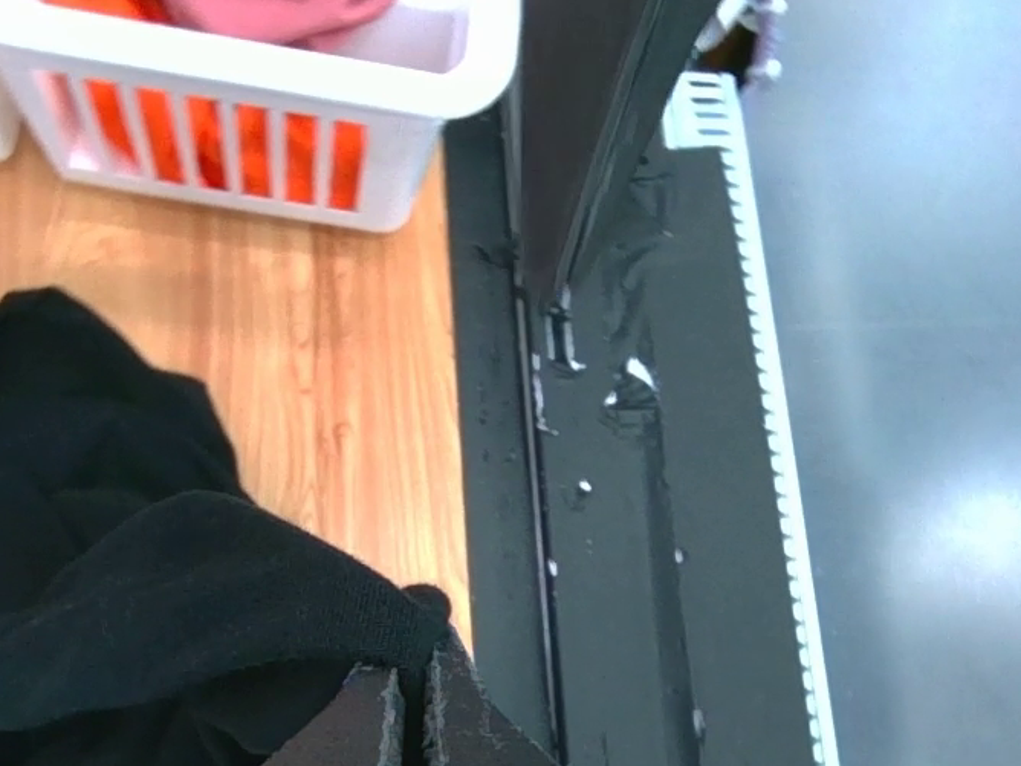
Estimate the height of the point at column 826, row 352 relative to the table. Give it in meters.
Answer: Measured up from the table, the point at column 826, row 352 is at 0.00 m.
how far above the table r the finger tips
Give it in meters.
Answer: The tool tip's height over the table is 0.30 m.
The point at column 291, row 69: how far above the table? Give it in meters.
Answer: Relative to the table, the height of the point at column 291, row 69 is 0.14 m.
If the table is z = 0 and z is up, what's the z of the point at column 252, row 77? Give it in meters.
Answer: Measured up from the table, the point at column 252, row 77 is at 0.14 m.
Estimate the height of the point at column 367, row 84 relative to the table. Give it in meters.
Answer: Measured up from the table, the point at column 367, row 84 is at 0.14 m.
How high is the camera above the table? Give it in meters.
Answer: The camera is 0.45 m above the table.
